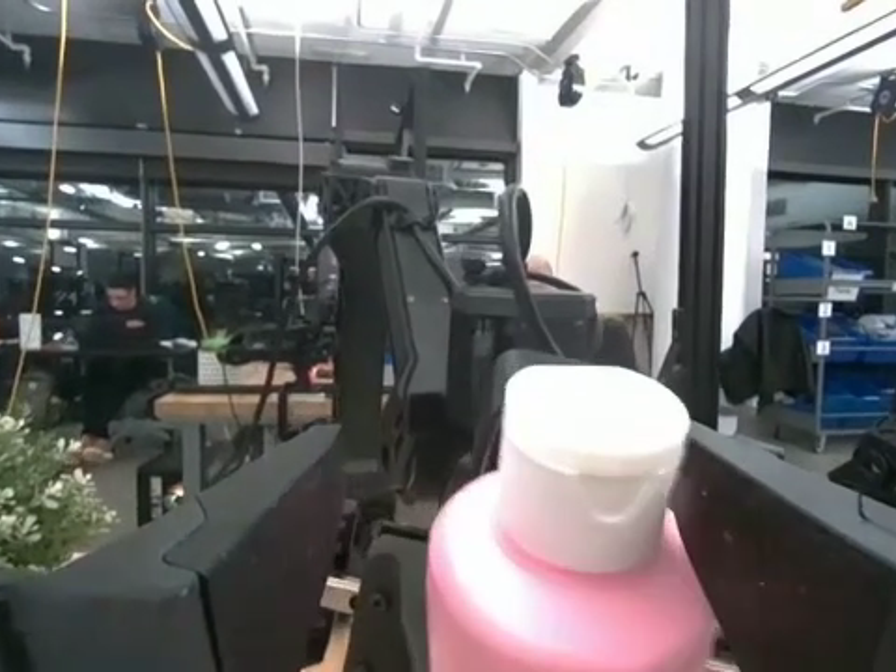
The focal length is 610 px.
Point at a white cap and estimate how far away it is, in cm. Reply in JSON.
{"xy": [594, 426], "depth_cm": 8.7}
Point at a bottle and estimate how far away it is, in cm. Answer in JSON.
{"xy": [564, 594], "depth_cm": 8.8}
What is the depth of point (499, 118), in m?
4.50
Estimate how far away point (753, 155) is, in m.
4.16
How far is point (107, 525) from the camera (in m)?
0.45
